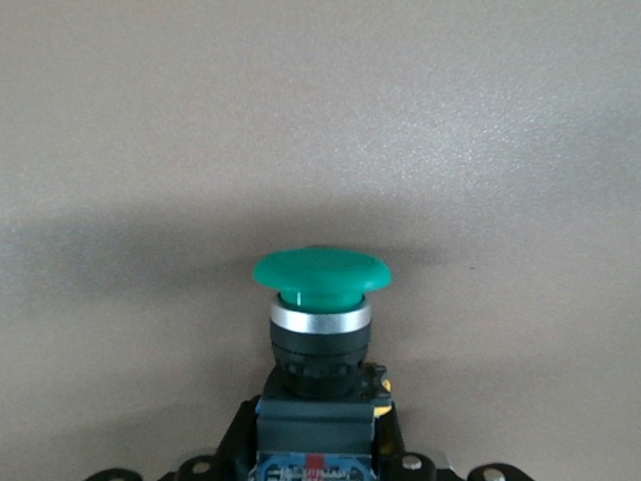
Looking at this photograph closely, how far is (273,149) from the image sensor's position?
0.15 m

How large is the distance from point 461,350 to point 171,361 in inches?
3.86

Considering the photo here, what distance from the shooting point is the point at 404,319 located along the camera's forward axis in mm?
154

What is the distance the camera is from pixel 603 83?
14.3 centimetres

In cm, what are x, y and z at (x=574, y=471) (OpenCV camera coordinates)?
(8.9, 8.1, 15.5)

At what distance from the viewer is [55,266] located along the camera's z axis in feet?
0.52

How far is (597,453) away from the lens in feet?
0.50

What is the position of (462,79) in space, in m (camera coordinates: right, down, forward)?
(0.045, -0.051, 0.146)

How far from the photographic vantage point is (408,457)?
116mm

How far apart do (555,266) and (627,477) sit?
81mm

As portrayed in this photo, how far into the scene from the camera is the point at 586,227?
0.15 meters

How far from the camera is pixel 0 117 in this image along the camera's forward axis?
6.07 inches

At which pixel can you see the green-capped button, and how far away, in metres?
(322, 272), 0.132 metres

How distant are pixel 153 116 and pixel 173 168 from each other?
18 millimetres

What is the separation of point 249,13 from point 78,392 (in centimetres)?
13.7
